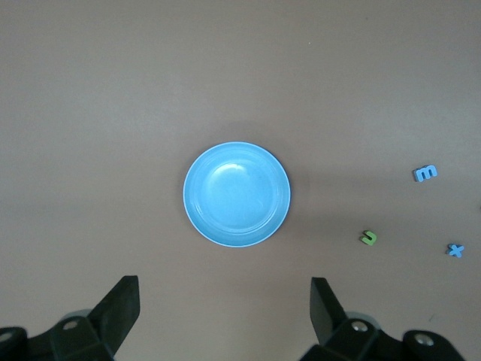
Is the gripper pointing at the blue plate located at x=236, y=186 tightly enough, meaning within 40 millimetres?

Yes

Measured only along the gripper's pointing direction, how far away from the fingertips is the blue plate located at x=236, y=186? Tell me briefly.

Estimated 400 millimetres.

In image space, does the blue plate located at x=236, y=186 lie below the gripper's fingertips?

No.

